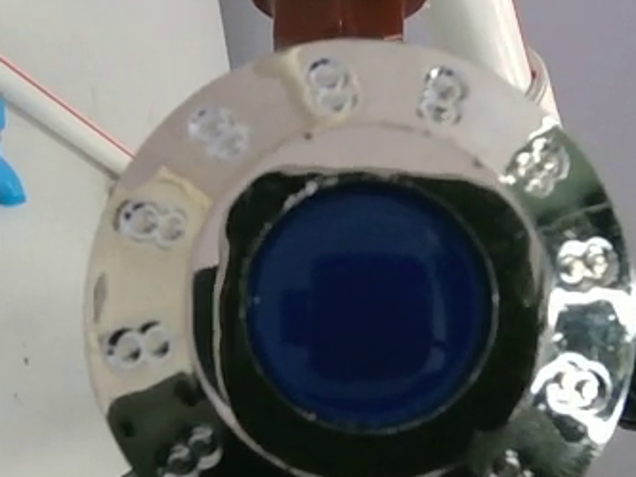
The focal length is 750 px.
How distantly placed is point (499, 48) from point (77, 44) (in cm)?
53.7

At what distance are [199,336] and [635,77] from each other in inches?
34.50

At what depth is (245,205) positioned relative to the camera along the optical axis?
78 millimetres

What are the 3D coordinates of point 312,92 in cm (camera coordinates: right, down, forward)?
(-0.1, -1.5, 8.1)

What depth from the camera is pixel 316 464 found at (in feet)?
0.248

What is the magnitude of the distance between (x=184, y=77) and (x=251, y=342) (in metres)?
0.787

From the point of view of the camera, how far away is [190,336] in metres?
0.078

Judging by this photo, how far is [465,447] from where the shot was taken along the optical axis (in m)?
0.076

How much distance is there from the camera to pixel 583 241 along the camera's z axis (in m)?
0.078

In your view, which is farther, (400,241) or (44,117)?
(44,117)

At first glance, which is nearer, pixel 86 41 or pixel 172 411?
pixel 172 411

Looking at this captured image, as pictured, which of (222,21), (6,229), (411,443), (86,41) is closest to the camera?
(411,443)

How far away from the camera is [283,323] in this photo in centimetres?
7.7

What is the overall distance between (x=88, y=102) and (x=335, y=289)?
63.9 cm

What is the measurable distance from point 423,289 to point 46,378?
54.8 cm

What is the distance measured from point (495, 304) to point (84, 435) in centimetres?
57.9

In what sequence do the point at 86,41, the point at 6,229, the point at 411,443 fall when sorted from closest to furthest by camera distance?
1. the point at 411,443
2. the point at 6,229
3. the point at 86,41

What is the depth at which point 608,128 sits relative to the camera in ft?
2.819

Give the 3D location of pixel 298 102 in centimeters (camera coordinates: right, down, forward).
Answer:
(-0.2, -1.4, 8.0)

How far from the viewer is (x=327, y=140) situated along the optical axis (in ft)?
0.258

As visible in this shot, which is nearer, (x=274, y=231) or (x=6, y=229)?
(x=274, y=231)

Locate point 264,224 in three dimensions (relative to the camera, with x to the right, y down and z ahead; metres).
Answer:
(-0.005, -0.001, 0.078)

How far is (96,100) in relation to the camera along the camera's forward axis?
679 millimetres
